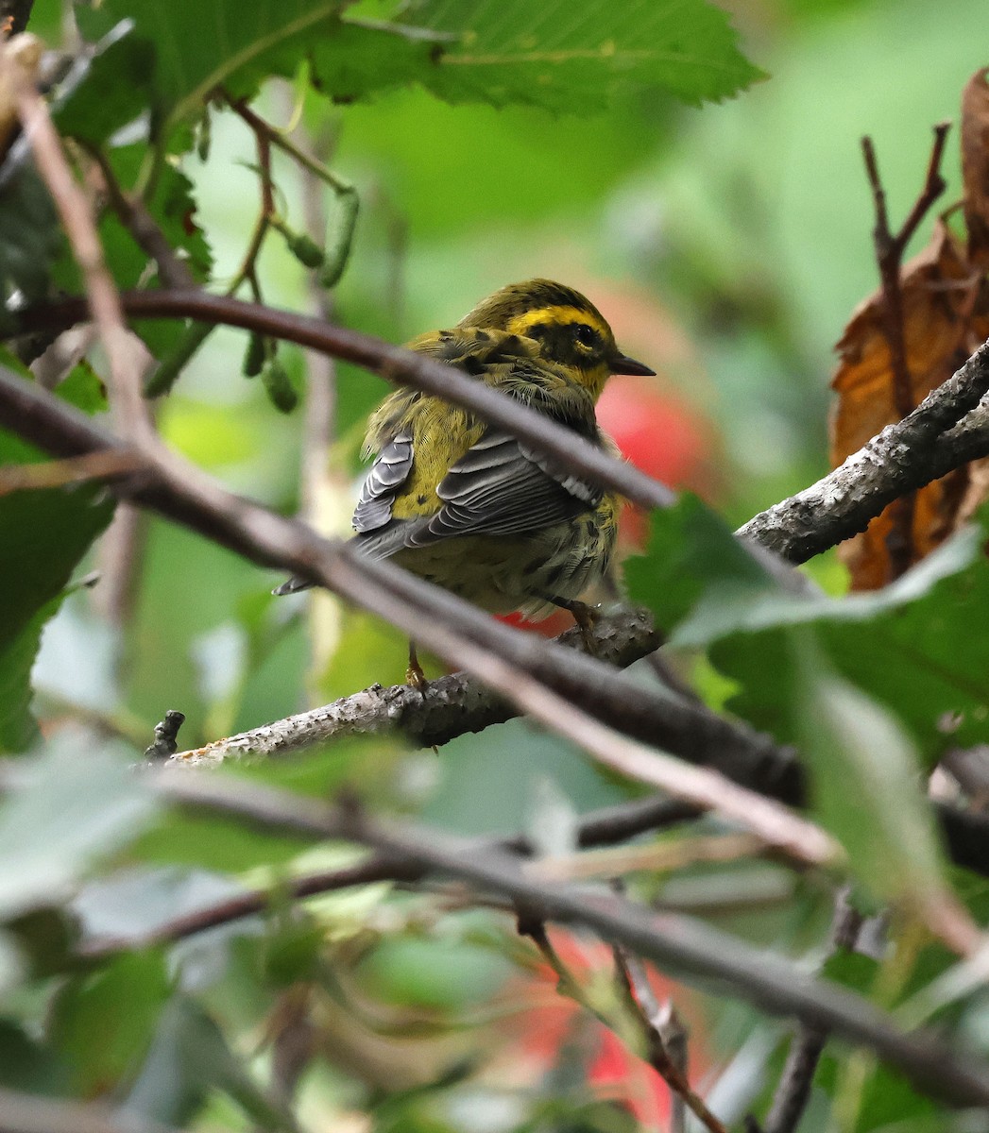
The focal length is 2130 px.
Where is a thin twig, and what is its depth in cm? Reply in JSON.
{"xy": [388, 871], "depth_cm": 44.4}
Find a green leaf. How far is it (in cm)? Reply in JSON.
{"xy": [866, 783], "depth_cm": 39.5}
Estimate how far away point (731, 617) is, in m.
0.42
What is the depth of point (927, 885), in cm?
39.0
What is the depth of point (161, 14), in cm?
48.8
